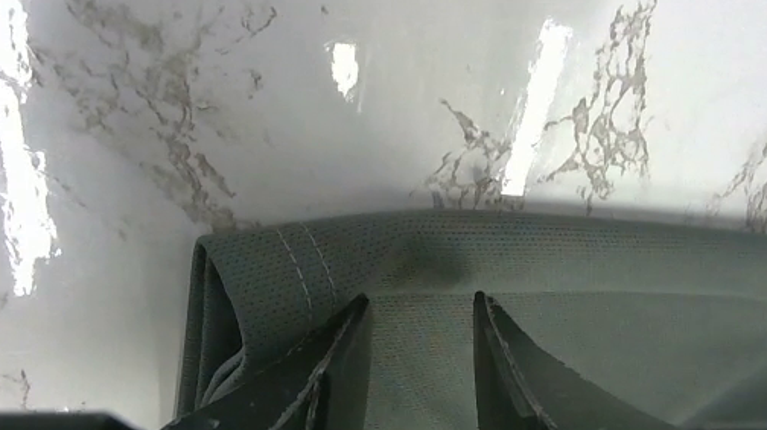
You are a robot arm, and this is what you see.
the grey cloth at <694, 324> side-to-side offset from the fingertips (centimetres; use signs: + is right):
9.8
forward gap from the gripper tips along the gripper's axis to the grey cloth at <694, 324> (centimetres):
3.0
